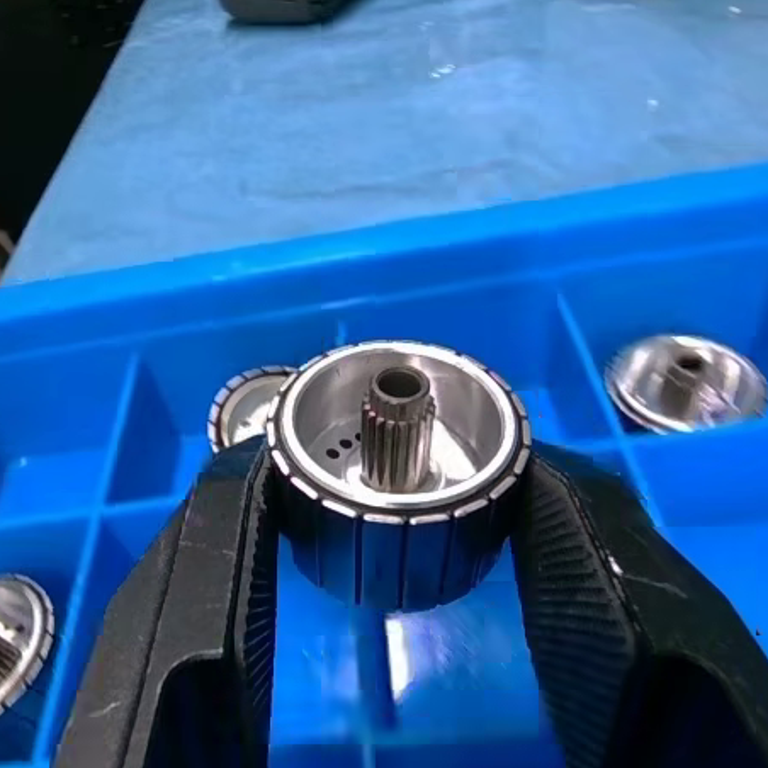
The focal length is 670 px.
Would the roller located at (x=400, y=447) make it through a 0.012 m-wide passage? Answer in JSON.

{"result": false}

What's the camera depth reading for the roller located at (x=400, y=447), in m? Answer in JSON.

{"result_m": 0.08}

